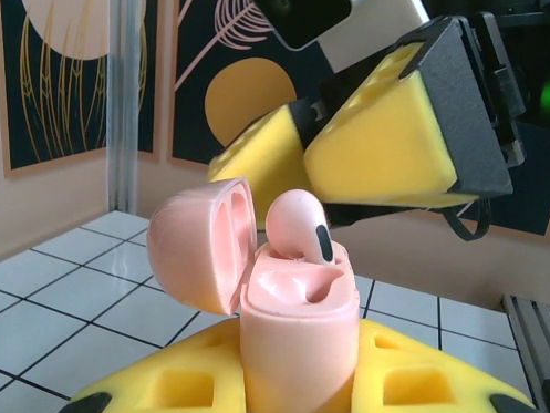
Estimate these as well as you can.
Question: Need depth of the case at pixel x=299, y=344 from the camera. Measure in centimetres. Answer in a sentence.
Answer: The case at pixel x=299, y=344 lies at roughly 6.7 cm from the camera.

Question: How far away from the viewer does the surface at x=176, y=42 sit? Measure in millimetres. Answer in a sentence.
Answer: The z-distance from the camera to the surface at x=176, y=42 is 778 mm.

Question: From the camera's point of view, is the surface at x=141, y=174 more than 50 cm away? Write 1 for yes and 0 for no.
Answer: 1

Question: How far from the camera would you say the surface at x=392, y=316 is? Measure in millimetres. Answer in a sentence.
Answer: The surface at x=392, y=316 has a depth from the camera of 610 mm.

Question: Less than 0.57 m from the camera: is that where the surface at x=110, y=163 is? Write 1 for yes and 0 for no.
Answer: 0

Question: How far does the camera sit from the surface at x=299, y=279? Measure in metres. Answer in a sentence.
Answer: Relative to the camera, the surface at x=299, y=279 sits at a depth of 0.082 m.

